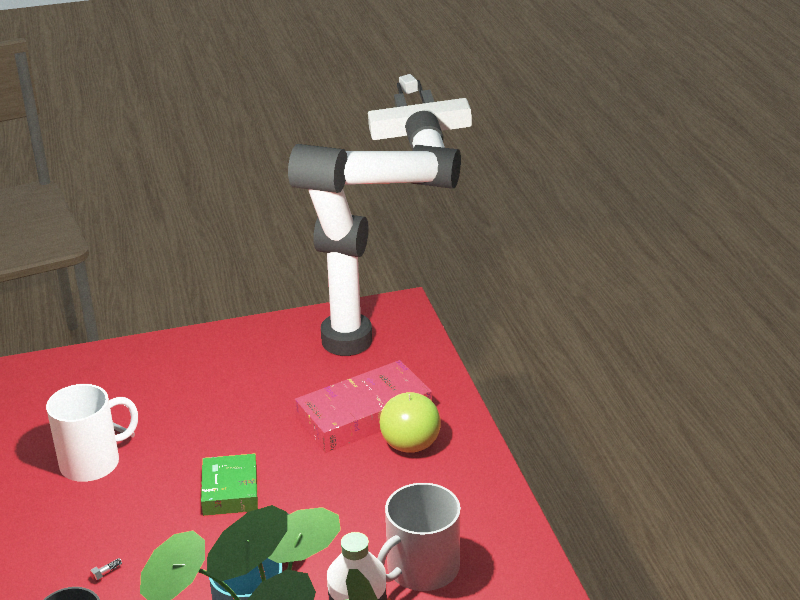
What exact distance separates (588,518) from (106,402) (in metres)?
1.509

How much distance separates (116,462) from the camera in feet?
5.809

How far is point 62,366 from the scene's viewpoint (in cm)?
196.7

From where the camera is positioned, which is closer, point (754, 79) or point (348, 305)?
point (348, 305)

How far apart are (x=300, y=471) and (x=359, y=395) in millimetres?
147

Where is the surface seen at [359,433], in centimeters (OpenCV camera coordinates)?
(-5.7, 18.6, 180.2)

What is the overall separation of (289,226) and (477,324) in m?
0.794

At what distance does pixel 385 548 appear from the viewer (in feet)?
4.981

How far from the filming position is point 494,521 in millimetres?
1666

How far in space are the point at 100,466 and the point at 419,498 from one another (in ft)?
1.482

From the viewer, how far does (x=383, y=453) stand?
1782 millimetres

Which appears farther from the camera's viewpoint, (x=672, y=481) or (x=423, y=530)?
(x=672, y=481)

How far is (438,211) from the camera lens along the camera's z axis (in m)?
4.124

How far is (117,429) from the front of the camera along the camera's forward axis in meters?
1.829

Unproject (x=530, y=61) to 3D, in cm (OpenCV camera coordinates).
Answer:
(51.6, -94.4, 510.7)

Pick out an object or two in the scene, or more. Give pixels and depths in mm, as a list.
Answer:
- box (354, 404): 1815 mm

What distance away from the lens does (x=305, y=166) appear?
1727 millimetres

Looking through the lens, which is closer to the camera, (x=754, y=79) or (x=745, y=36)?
(x=754, y=79)
